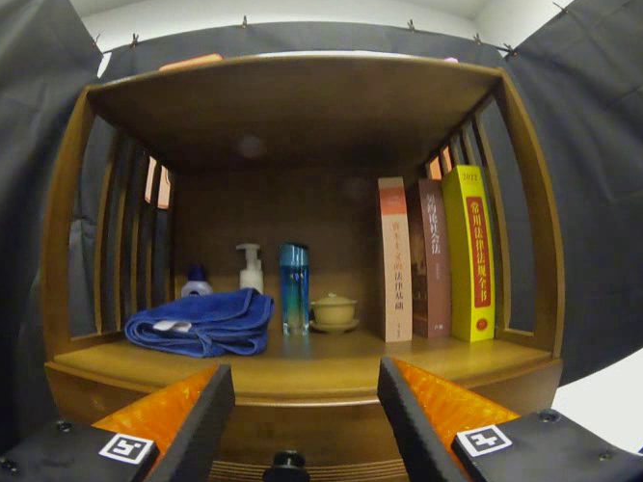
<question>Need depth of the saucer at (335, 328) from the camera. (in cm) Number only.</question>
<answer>54.9</answer>
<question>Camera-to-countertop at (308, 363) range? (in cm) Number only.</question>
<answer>35.3</answer>
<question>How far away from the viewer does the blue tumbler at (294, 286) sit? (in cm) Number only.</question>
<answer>58.9</answer>
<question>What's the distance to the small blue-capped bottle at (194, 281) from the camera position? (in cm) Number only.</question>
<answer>59.9</answer>
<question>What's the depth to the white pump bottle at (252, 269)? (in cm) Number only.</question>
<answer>61.0</answer>
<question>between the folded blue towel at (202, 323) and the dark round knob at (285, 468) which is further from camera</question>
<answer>folded blue towel</answer>
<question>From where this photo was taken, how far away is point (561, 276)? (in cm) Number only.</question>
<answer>26.9</answer>
